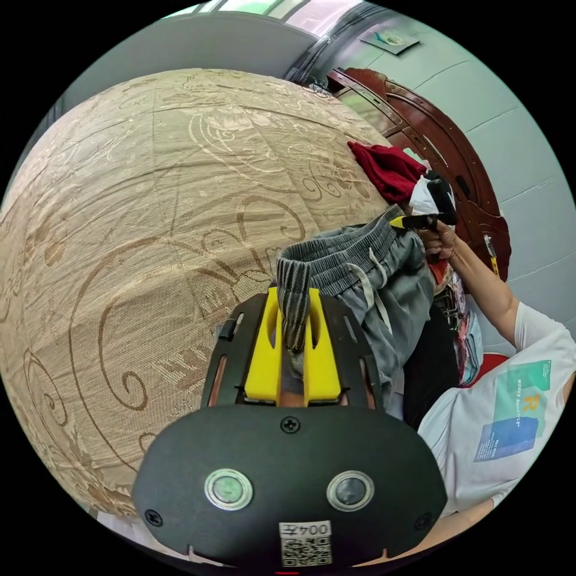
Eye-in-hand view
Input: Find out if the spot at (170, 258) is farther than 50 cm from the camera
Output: No
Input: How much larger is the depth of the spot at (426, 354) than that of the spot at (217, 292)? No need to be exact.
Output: Around 23 cm
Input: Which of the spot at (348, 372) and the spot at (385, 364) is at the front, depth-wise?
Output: The spot at (348, 372)
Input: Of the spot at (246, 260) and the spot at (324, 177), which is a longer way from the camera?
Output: The spot at (324, 177)
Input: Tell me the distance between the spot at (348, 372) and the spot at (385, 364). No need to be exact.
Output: Around 25 cm
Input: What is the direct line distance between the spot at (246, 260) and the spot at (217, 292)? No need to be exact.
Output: Around 6 cm
